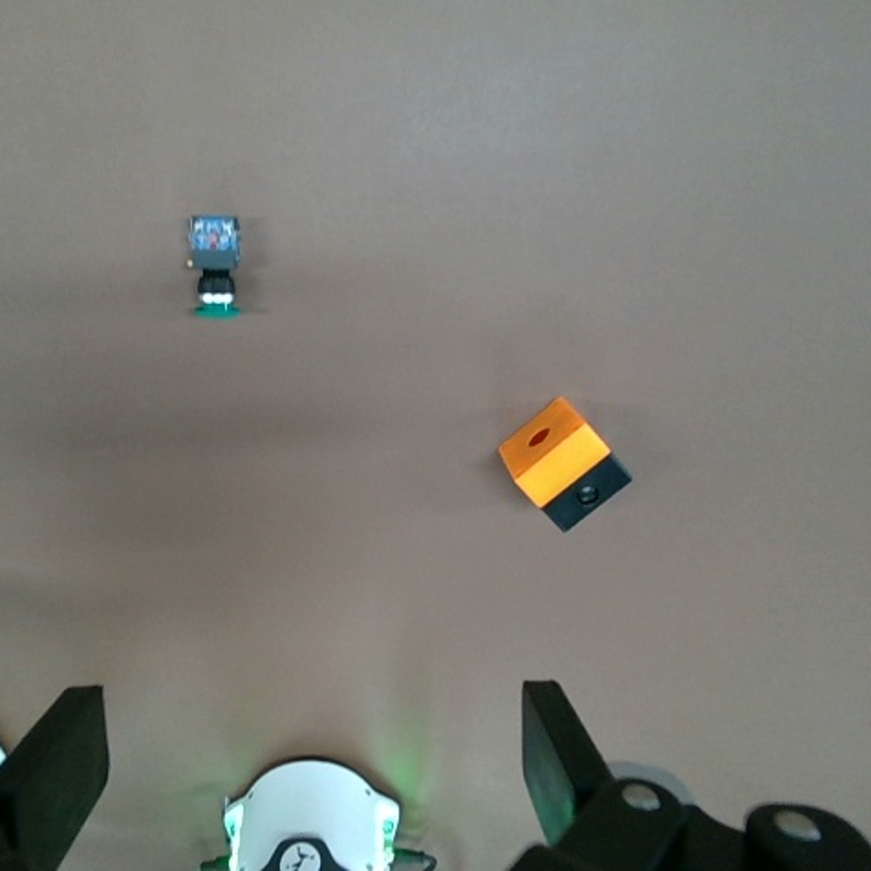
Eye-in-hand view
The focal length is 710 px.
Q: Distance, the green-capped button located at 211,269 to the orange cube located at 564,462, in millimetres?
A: ~315 millimetres
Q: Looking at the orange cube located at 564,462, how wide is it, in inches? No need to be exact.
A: ~3 inches
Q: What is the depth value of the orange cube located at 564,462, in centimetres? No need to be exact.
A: ~55 centimetres
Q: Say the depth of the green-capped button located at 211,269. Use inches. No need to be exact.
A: ~22 inches
